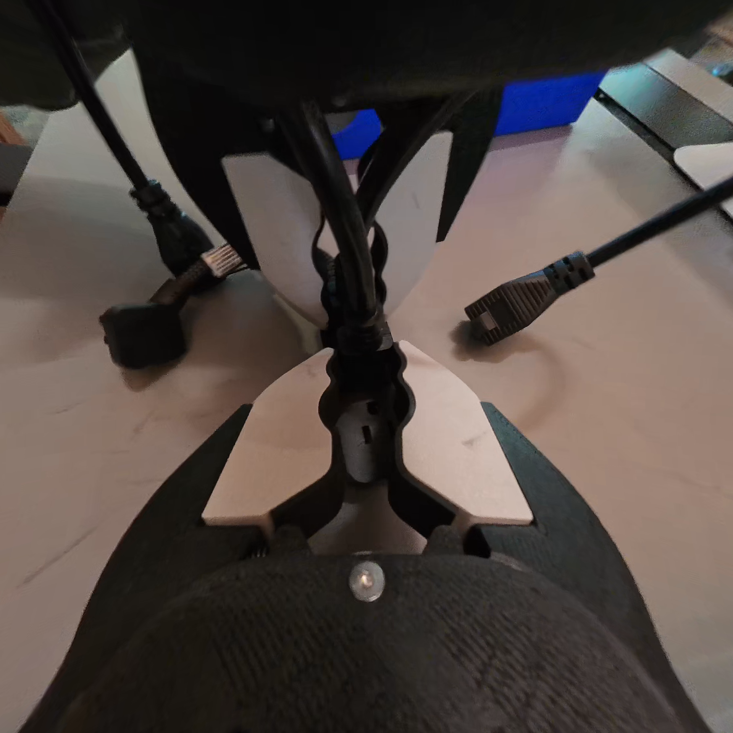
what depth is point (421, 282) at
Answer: About 21.9cm.
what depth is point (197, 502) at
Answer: About 6.6cm.
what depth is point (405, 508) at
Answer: About 7.4cm.
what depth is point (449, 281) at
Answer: About 22.0cm.
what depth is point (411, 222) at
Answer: About 11.6cm.
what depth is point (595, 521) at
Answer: About 6.3cm.
